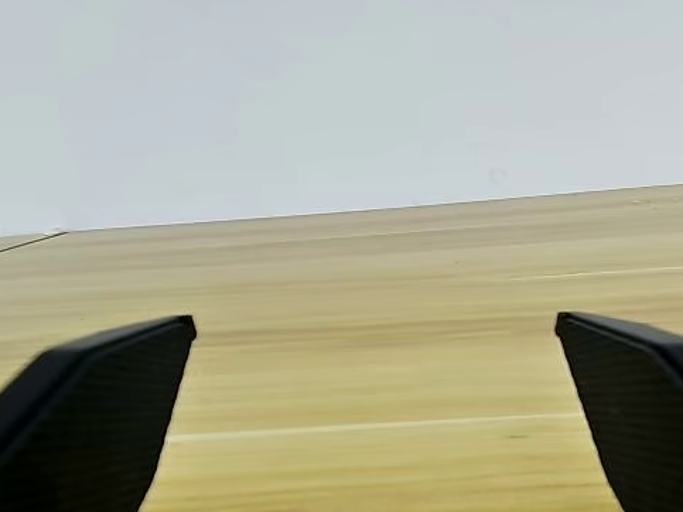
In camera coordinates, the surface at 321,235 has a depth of 21.8 inches.
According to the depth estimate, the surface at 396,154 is 24.1 inches from the camera.
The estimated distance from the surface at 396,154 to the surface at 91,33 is 16.1 inches.
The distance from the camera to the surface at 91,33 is 22.4 inches.
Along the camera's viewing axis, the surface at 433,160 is 24.2 inches out.
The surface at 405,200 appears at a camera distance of 25.1 inches.
